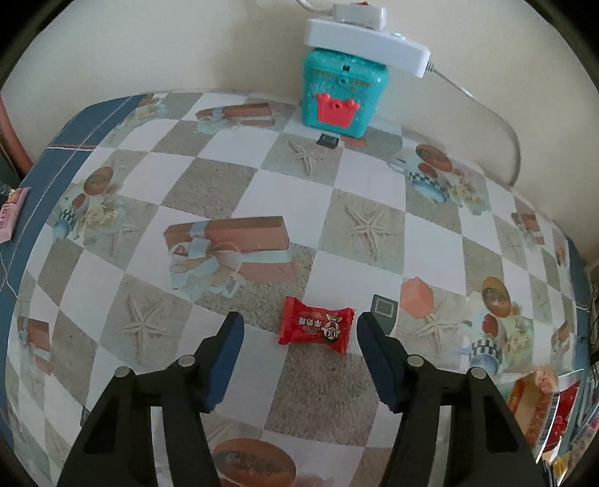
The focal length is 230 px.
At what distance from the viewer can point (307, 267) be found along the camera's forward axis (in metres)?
0.151

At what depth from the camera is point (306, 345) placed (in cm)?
13.1

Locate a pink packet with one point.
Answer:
(11, 215)

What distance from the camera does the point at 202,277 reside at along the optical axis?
0.142 meters

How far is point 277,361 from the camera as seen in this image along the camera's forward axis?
0.413ft

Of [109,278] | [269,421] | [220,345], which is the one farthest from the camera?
[109,278]

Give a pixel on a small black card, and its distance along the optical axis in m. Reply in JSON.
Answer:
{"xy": [328, 141], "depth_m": 0.210}

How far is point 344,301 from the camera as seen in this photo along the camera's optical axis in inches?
5.65

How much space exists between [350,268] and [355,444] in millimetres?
120

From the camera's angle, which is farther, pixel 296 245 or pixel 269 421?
pixel 296 245

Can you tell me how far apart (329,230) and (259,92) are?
0.744ft

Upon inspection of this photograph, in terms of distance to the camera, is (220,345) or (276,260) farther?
(276,260)

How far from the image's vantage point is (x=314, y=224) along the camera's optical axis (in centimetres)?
16.6

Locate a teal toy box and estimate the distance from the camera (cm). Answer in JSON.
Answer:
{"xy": [343, 100], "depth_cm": 17.6}

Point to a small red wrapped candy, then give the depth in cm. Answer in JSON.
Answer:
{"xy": [316, 325], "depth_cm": 12.2}

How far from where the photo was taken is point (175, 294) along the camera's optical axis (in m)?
0.136

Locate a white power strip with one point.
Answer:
(367, 41)

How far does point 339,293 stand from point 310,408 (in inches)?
2.97

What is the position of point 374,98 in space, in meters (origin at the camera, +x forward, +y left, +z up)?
(0.167, -0.071, 0.146)

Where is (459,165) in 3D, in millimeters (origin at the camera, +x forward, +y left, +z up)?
(224, -205, 118)

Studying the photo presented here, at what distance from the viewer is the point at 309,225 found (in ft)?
0.541

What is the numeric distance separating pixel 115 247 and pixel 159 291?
0.063 metres
